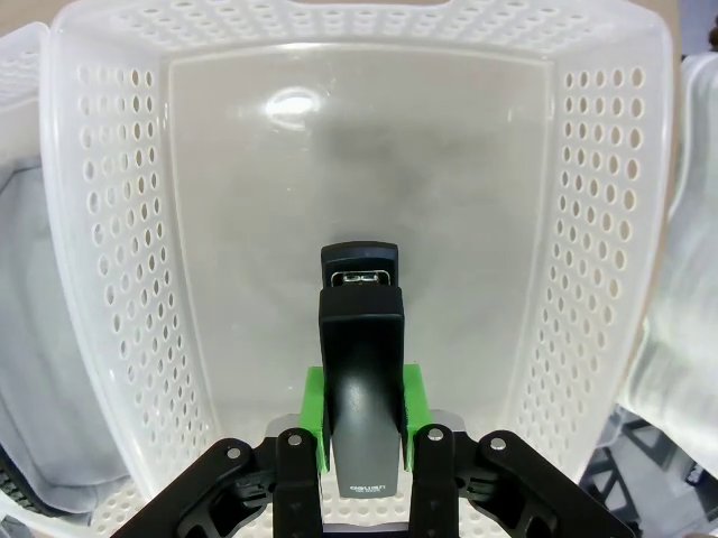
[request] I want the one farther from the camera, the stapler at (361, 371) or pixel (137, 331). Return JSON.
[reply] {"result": "pixel (137, 331)"}
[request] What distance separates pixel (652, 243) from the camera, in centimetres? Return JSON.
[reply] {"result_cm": 12.1}
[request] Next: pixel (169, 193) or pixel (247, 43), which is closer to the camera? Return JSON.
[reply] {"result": "pixel (247, 43)"}
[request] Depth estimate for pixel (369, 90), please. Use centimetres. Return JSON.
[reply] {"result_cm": 16.8}
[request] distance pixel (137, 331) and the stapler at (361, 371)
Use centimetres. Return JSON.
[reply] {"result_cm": 10.2}
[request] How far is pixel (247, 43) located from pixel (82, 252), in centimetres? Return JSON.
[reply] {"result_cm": 11.0}
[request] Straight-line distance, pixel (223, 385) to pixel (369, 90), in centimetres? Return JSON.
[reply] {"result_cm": 17.4}
